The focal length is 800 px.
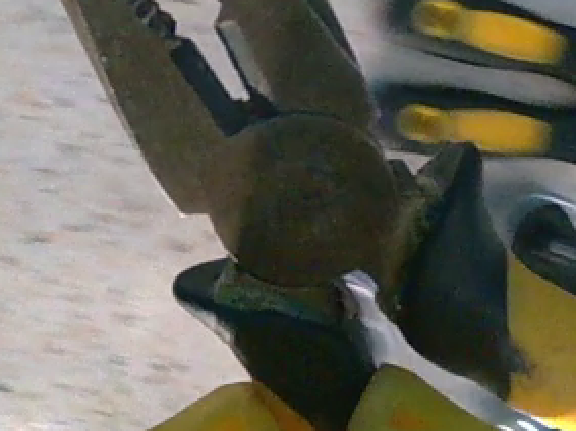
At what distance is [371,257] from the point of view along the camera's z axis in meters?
0.08

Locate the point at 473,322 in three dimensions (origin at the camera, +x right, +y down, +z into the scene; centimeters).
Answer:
(1.9, 1.1, 8.3)

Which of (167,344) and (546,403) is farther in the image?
(167,344)

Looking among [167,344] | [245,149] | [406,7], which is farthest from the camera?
[167,344]

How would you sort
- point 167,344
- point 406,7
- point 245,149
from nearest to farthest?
point 245,149
point 406,7
point 167,344

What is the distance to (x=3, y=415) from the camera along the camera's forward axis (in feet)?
0.65

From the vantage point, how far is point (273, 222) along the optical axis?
81 mm

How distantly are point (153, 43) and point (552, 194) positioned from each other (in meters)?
0.14

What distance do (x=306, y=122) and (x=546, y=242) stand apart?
11.9cm

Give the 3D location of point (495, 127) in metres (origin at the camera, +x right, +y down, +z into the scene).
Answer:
(0.047, -0.020, 0.176)

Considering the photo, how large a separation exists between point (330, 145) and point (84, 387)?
14.1 cm

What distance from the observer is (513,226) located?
0.18m

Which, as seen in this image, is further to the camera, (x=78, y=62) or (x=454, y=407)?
(x=78, y=62)

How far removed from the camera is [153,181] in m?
0.19

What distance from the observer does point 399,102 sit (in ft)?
0.57

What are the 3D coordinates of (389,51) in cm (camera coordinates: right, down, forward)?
(2.4, -3.8, 18.3)

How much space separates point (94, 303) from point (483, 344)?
5.04 inches

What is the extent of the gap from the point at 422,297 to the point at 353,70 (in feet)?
0.08

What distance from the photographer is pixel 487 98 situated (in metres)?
0.18

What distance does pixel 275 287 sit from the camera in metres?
0.08

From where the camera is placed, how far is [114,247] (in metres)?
0.19
